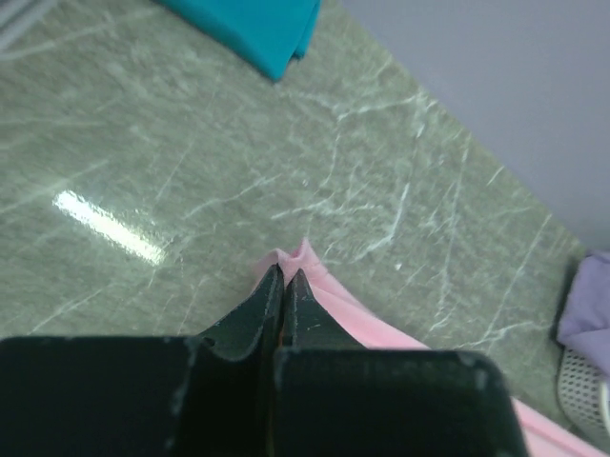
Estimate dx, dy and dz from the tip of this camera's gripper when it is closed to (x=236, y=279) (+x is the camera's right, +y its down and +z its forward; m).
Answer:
(-0.069, 0.037, 0.268)

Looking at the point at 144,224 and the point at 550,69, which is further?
the point at 550,69

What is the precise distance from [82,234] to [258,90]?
26.2 cm

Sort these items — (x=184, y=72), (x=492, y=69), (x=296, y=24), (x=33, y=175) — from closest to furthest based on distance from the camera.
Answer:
(x=33, y=175)
(x=184, y=72)
(x=296, y=24)
(x=492, y=69)

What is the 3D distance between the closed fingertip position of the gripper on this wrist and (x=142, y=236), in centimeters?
28.1

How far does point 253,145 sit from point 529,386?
0.585 m

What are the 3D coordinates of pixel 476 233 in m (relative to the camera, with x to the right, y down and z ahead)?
(0.281, 0.005, 0.605)

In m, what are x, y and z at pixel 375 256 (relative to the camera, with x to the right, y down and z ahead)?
(0.097, 0.035, 0.507)

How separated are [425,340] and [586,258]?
0.383 metres

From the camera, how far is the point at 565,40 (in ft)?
1.517

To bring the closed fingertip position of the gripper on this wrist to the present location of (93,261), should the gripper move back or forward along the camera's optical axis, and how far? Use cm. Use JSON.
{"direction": "forward", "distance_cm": 20.8}

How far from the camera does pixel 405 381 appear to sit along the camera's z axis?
0.032 m

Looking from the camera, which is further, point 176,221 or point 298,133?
point 298,133

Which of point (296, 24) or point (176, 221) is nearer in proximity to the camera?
point (176, 221)

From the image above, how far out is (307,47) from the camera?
50.1 cm

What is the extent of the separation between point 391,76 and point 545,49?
7.98 inches

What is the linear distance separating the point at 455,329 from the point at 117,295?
0.457 meters

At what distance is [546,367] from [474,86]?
0.488 metres

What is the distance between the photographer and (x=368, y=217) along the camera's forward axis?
51.3cm

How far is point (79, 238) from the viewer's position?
0.355m

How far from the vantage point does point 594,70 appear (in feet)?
1.563

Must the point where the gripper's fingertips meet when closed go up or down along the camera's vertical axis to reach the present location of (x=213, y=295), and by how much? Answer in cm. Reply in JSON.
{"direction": "down", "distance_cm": 5.2}

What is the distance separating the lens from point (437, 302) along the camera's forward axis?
546 millimetres

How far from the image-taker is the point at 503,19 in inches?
18.66

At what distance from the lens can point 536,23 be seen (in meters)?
0.461

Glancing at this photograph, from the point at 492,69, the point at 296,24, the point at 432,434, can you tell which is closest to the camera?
the point at 432,434

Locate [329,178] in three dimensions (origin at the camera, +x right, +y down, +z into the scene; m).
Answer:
(0.034, -0.069, 0.494)
